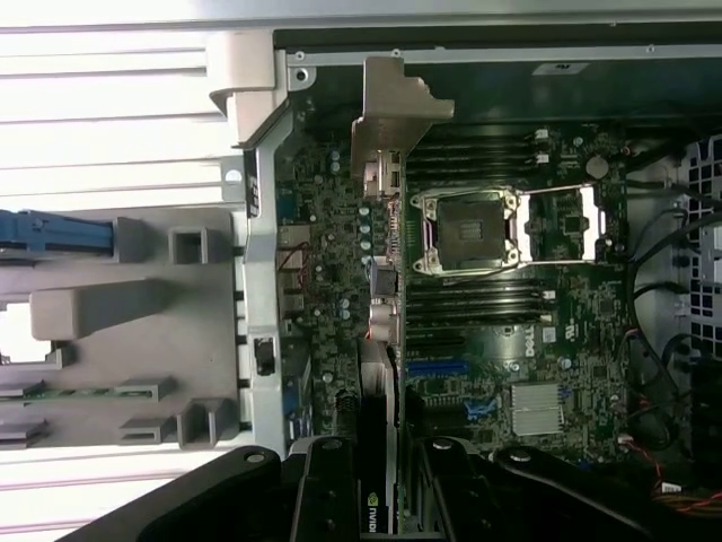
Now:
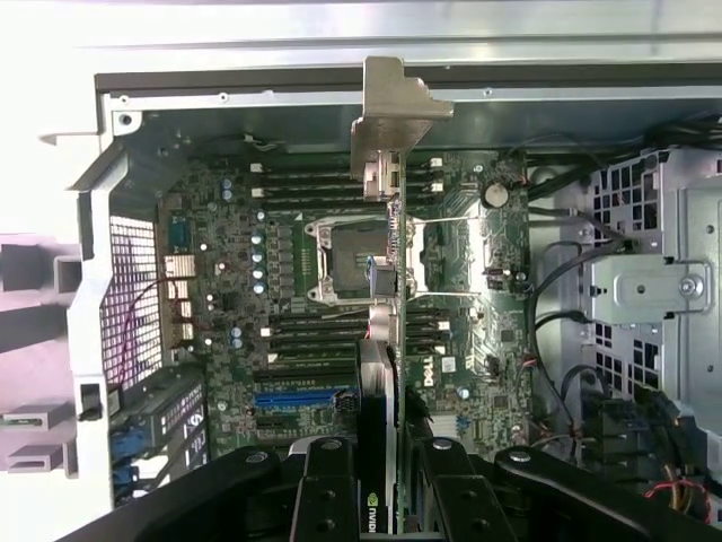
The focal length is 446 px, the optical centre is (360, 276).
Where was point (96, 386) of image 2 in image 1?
[269, 341]
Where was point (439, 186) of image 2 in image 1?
[545, 158]
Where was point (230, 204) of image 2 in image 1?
[336, 177]
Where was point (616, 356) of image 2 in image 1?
[718, 324]
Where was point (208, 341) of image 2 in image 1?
[317, 312]
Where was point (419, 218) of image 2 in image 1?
[521, 190]
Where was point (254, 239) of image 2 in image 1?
[362, 211]
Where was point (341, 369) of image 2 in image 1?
[443, 340]
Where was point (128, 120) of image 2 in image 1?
[301, 76]
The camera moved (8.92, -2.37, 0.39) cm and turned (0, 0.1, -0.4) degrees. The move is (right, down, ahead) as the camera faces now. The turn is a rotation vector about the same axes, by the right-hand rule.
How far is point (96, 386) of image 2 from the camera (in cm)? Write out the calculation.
In image 1: (269, 341)
Lens distortion: small
Corrected for the turn = (269, 341) rotated by (0, -0.1, 0.4) degrees = (268, 340)
Shift in x = 268 - 96 = 172 px
Pixels from centre = 268 - 360 = -92 px
Depth = (focal length × move right - pixels from centre × move ahead) / shift = (446 × 8.92 - (-92) × 0.39) / 172 = (3978.32 - (-35.88)) / 172 = 4014.2 / 172 = 23.3 cm
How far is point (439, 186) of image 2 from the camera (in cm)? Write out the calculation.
In image 1: (545, 158)
Lens distortion: small
Corrected for the turn = (545, 158) rotated by (0, -0.1, 0.4) degrees = (545, 159)
Shift in x = 545 - 439 = 106 px
Pixels from centre = 545 - 360 = 185 px
Depth = (focal length × move right - pixels from centre × move ahead) / shift = (446 × 8.92 - 185 × 0.39) / 106 = (3978.32 - 72.15) / 106 = 3906.17 / 106 = 36.9 cm
